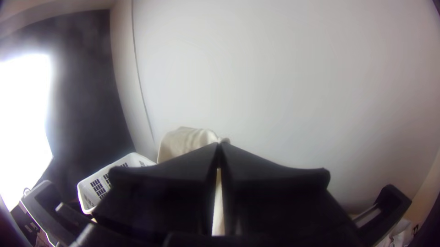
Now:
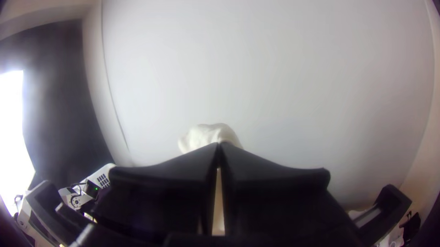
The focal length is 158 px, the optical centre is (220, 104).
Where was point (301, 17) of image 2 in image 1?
[340, 18]
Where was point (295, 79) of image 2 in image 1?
[334, 78]
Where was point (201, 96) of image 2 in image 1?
[241, 89]
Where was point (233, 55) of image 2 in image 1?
[275, 50]
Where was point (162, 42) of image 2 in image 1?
[200, 33]
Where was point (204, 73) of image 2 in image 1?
[245, 66]
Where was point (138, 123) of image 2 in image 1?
[168, 113]
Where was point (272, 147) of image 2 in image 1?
[306, 144]
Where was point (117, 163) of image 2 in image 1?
[140, 152]
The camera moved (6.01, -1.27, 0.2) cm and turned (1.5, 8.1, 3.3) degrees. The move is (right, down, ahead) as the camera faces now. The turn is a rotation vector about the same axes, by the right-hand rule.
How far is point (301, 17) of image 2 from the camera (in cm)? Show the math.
Match in image 1: (340, 18)
Lens distortion: too large to triangulate
Estimated depth ≈ 35.9 cm
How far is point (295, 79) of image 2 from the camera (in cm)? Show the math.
Match in image 1: (334, 78)
Lens distortion: too large to triangulate
Estimated depth ≈ 42.1 cm
